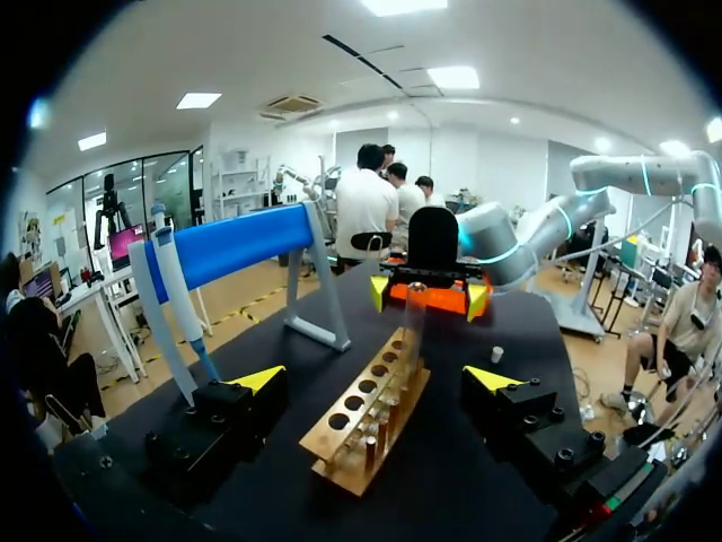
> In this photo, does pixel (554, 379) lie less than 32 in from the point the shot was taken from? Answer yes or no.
yes
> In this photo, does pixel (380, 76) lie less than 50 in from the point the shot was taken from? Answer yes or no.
no
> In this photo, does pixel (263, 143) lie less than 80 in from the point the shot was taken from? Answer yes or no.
no
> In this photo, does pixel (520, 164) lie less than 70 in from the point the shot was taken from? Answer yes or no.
no
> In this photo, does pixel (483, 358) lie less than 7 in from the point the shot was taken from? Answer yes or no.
no
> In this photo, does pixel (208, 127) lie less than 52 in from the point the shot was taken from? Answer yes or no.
no
